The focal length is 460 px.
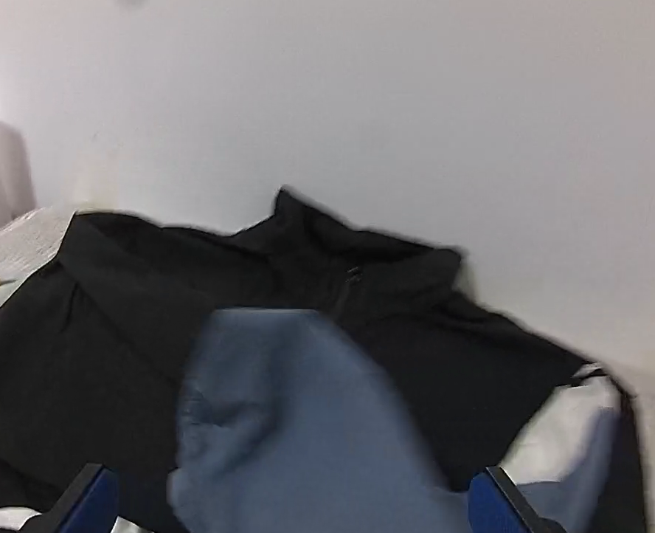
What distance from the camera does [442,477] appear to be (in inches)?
10.70

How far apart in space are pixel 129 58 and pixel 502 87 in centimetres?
40.5

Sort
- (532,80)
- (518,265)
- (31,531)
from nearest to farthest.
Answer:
(31,531)
(532,80)
(518,265)

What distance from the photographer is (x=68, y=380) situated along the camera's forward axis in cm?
27.2

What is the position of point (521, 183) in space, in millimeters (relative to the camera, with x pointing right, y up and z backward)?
(199, 90, -437)

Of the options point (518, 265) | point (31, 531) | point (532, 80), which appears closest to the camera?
point (31, 531)

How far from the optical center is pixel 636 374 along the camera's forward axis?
0.43 metres

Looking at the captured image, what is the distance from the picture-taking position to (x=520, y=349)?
0.39 metres

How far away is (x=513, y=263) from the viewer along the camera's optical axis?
470 mm

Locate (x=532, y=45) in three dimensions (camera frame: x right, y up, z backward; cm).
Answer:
(20.2, 22.4, -38.0)

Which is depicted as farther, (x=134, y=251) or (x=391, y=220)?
(x=391, y=220)

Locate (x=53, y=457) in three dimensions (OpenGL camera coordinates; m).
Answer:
(-0.163, -0.108, -0.217)

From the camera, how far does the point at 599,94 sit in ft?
1.25

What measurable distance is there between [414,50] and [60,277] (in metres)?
0.39

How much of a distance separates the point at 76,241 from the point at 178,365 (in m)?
0.18

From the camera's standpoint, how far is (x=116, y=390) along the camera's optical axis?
274 mm

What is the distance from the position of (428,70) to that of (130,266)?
33.9 centimetres

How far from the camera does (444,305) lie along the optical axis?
0.43m

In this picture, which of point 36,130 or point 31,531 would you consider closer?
point 31,531

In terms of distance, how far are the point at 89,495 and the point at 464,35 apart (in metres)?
0.46

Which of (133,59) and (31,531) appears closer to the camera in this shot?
(31,531)

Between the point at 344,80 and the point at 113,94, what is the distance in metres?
0.27

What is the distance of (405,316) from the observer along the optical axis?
41.3 cm
